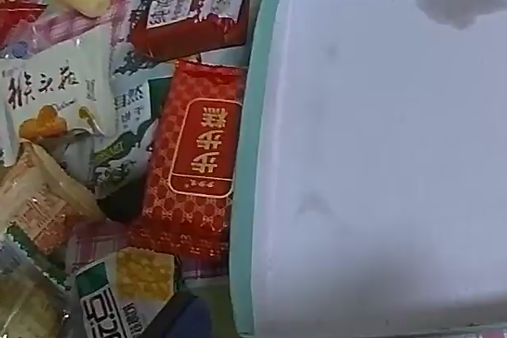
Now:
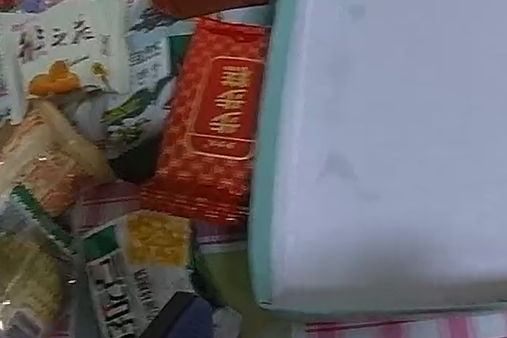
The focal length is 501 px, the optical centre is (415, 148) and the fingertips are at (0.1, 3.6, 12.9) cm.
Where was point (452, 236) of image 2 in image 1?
[426, 265]
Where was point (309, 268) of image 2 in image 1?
[289, 300]
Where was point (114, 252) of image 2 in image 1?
[105, 287]
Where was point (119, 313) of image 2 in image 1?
out of view
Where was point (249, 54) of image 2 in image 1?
[226, 95]
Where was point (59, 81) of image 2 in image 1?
[48, 125]
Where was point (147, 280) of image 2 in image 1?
[136, 314]
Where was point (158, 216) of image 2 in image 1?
[144, 253]
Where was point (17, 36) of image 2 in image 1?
[6, 82]
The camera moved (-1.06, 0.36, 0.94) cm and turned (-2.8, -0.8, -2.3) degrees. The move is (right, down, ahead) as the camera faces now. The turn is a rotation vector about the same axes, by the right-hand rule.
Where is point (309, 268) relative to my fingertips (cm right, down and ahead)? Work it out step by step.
Same point in image 1: (289, 300)
Lens distortion: too large to triangulate
Depth by eye ≈ 20.0 cm
Right of the camera ≈ -4.4 cm
Down from the camera ≈ 5.0 cm
From the fingertips = (right, down, depth) - fingertips = (-4.4, 5.0, 20.0) - (0.1, 3.6, 12.9) = (-4.5, 1.4, 7.1) cm
Is that point where the fingertips would close? no
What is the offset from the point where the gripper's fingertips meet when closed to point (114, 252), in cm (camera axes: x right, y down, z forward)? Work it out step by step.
Same point in image 1: (105, 287)
Lens distortion: too large to triangulate
Depth by eye ≈ 17.8 cm
Right of the camera ≈ -12.5 cm
Down from the camera ≈ 4.3 cm
From the fingertips = (right, down, depth) - fingertips = (-12.5, 4.3, 17.8) - (0.1, 3.6, 12.9) = (-12.6, 0.7, 4.9) cm
Is that point where the fingertips would close? no
